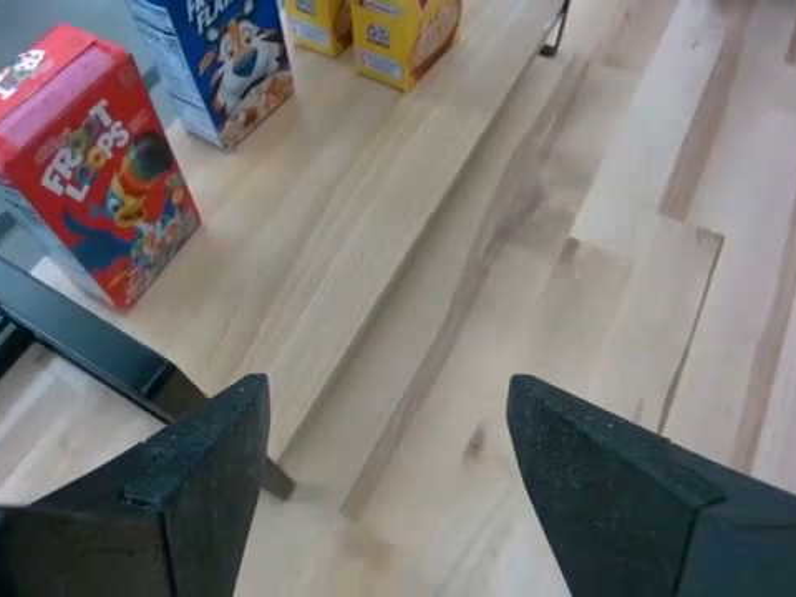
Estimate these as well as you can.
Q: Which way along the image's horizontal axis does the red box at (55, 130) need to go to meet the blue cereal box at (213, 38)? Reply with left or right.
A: Right
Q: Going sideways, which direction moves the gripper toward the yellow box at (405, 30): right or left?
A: Right
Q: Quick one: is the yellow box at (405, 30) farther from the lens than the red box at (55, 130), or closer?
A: Farther
